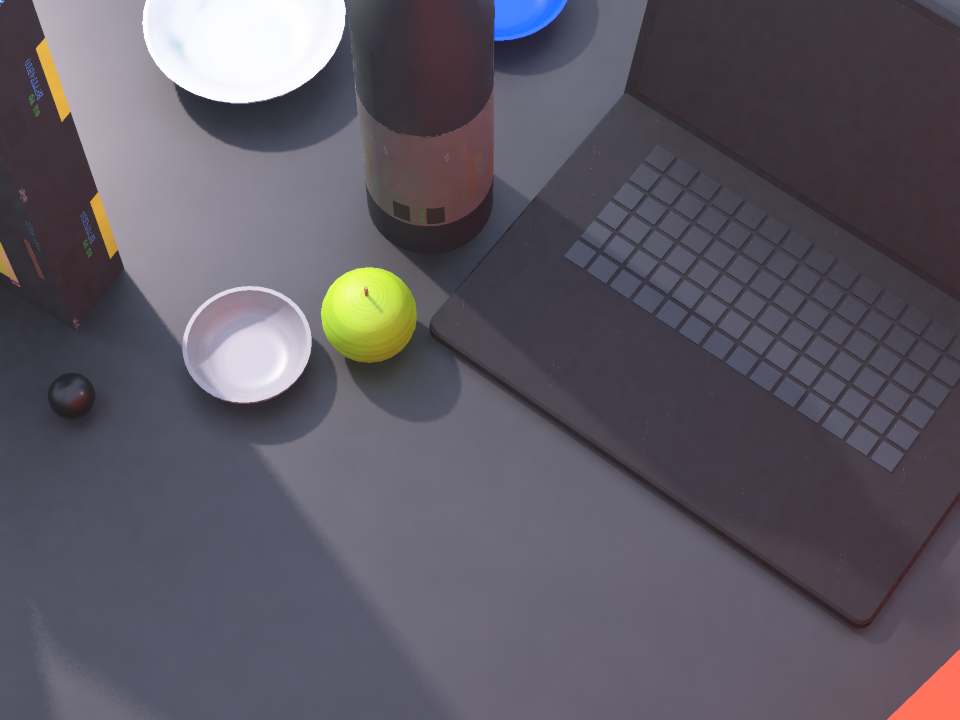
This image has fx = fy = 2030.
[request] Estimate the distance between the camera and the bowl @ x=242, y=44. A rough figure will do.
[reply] 5 feet
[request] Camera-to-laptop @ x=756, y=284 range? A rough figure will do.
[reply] 5 feet
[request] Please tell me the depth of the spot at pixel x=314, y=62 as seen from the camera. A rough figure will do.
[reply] 5 feet
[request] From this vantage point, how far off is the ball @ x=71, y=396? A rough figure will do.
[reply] 4 feet
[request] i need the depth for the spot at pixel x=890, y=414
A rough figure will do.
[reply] 4 feet
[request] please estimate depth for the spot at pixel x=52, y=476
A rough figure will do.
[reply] 4 feet
